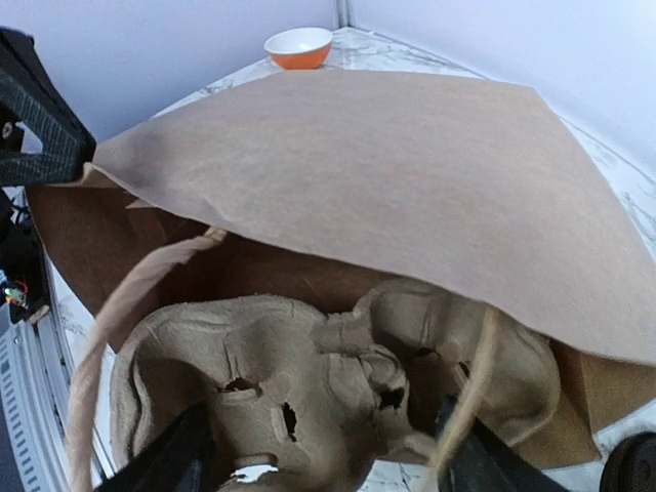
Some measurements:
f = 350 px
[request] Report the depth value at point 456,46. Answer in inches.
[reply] 21.6 inches
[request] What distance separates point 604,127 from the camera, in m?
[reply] 0.401 meters
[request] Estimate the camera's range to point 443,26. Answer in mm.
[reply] 543 millimeters
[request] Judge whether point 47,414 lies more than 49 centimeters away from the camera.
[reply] no
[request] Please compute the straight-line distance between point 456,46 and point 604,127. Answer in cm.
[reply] 30.0 centimeters
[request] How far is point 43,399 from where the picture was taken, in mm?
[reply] 269 millimeters
